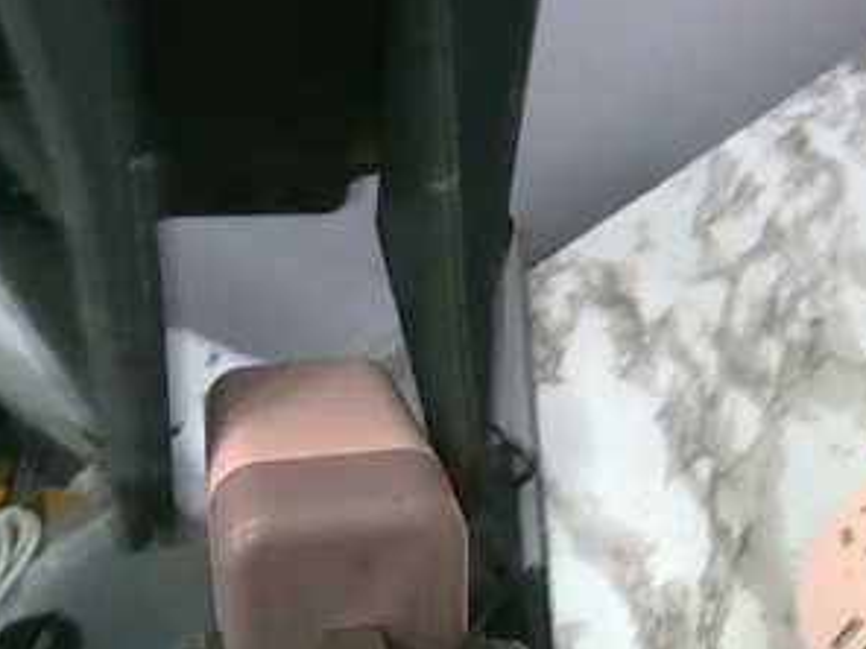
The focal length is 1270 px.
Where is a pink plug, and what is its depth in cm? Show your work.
Pixel: (334, 556)
Edge pixels: (213, 597), (470, 586)
Size in the image = sqrt((470 - 213)^2 + (597 - 586)^2) = 257 px
Physical size: about 2.7 cm
Distance from the camera = focal length * physical size / size in the image = 1270 * 2.7 / 257 = 13.3 cm
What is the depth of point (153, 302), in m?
0.144
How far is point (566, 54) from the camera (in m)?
0.719
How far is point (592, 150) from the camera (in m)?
0.762
